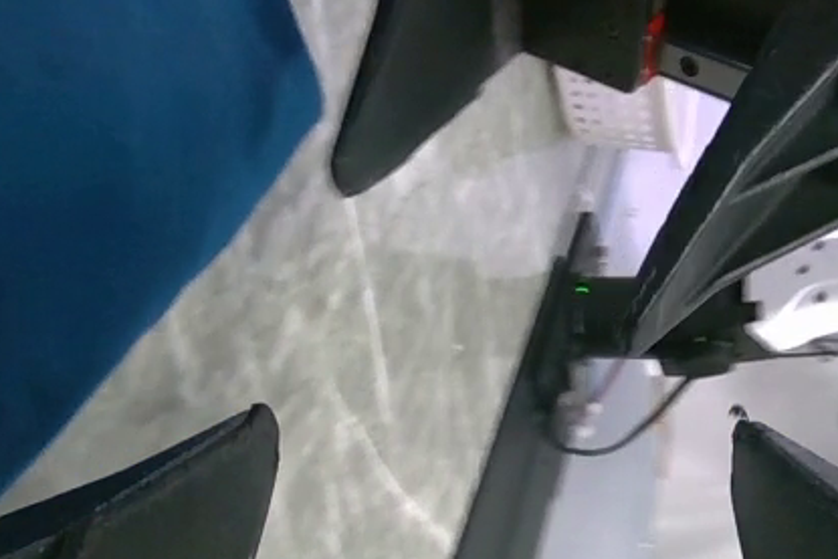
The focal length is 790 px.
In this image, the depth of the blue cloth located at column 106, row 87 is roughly nineteen centimetres.
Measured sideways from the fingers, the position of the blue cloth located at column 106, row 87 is ten centimetres to the left.
